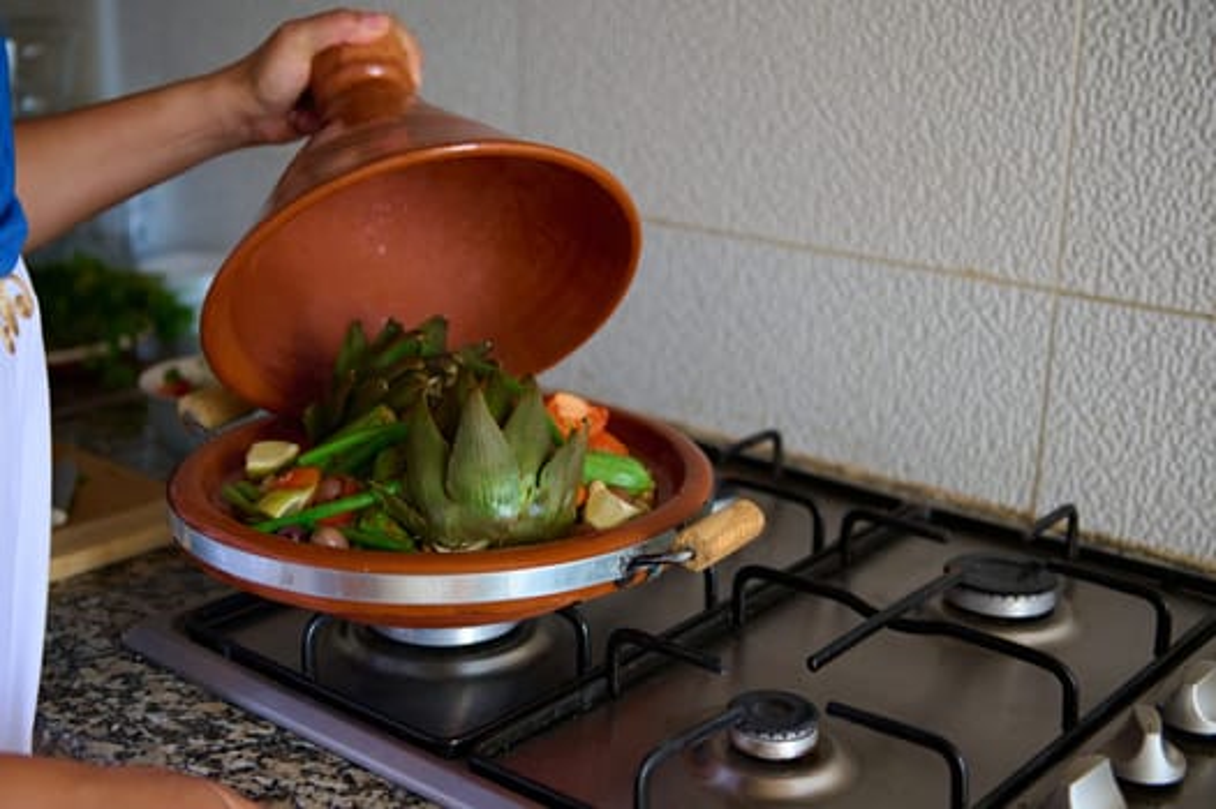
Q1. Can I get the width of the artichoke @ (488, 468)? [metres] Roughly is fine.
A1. About 0.09 metres.

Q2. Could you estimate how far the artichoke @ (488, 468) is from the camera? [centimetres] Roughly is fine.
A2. 124 centimetres or so.

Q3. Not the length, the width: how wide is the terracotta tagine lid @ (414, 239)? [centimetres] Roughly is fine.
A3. I'd estimate 24 centimetres.

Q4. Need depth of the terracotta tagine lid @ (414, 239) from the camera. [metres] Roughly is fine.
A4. Around 1.42 metres.

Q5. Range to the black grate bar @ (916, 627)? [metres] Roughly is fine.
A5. About 1.29 metres from the camera.

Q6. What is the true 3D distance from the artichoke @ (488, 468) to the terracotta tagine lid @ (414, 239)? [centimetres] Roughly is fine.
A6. I'd say 22 centimetres.

